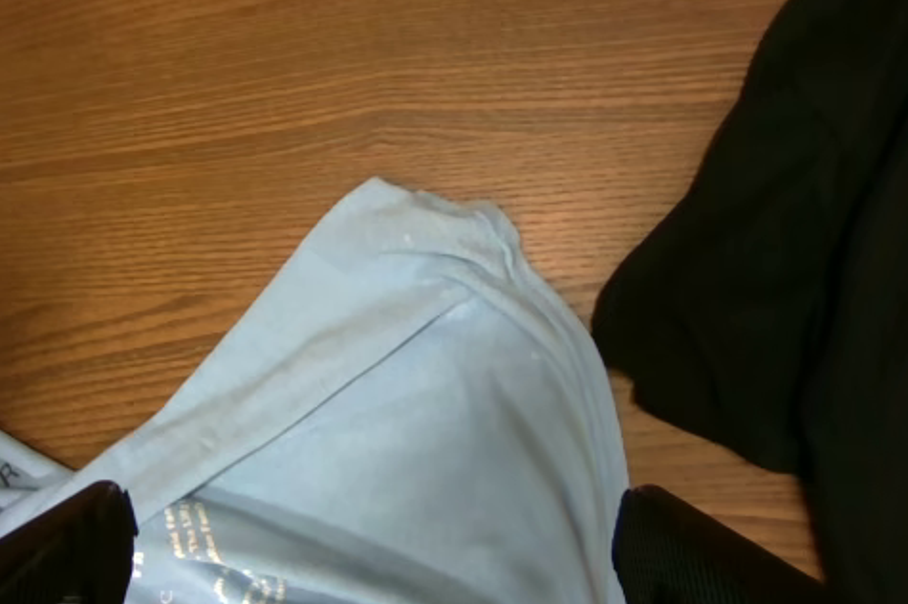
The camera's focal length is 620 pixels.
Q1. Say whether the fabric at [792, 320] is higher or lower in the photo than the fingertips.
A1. higher

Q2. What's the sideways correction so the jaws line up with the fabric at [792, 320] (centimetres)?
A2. right 19.5 cm

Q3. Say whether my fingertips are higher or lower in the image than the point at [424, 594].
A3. higher

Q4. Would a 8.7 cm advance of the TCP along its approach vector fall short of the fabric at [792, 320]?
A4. yes

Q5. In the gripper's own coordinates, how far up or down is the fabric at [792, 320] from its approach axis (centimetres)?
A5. down 6.1 cm

